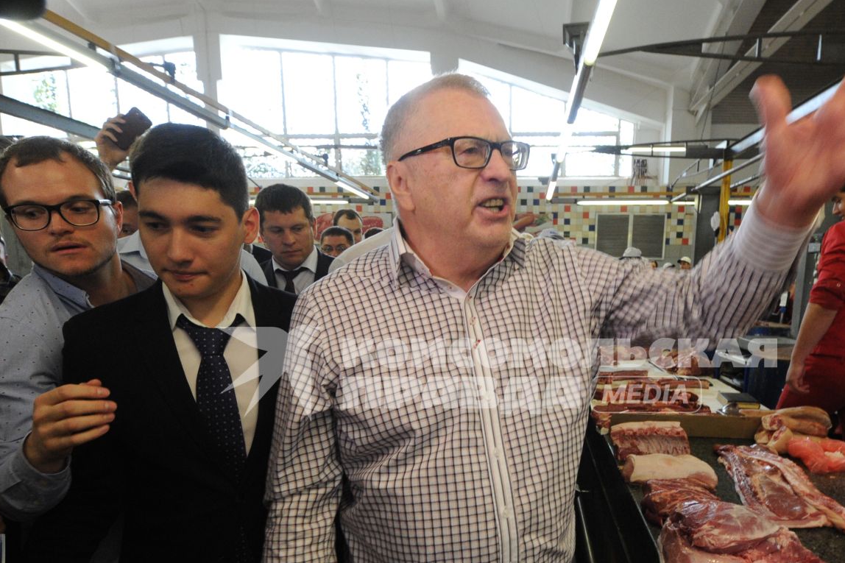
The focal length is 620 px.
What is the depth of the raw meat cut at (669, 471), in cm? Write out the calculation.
Edge pixels: (621, 466), (717, 476)
True span ≈ 37.4 cm
Span in pixels = √((717 - 621)² + (476 - 466)²) = 97 px
Distance from the camera = focal length · true span / span in pixels = 620 · 37.4 / 97 = 239.1 cm
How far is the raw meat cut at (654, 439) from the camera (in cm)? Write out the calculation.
Edge pixels: (612, 444), (686, 434)
True span ≈ 33.0 cm
Span in pixels = √((686 - 612)² + (444 - 434)²) = 75 px
Distance from the camera = focal length · true span / span in pixels = 620 · 33.0 / 75 = 272.8 cm
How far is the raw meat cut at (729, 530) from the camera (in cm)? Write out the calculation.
Edge pixels: (672, 513), (773, 535)
True span ≈ 30.5 cm
Span in pixels = √((773 - 672)² + (535 - 513)²) = 103 px
Distance from the camera = focal length · true span / span in pixels = 620 · 30.5 / 103 = 183.6 cm
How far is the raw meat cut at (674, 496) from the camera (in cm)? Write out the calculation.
Edge pixels: (647, 519), (710, 490)
True span ≈ 23.9 cm
Span in pixels = √((710 - 647)² + (519 - 490)²) = 69 px
Distance from the camera = focal length · true span / span in pixels = 620 · 23.9 / 69 = 214.8 cm
